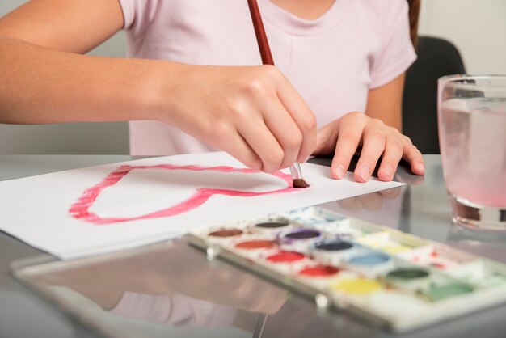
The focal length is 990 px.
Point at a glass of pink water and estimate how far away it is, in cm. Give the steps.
Position in the image: (474, 148)
Edges: (470, 77), (481, 227)
Size in pixels = √((481 − 470)² + (227 − 77)²) = 150 px
True size ≈ 9.0 cm
Distance from the camera = focal length × true size ÷ size in pixels = 990 × 9.0 ÷ 150 = 59.4 cm
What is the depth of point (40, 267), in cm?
53.2
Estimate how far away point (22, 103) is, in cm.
78.5
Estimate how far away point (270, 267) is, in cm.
51.5
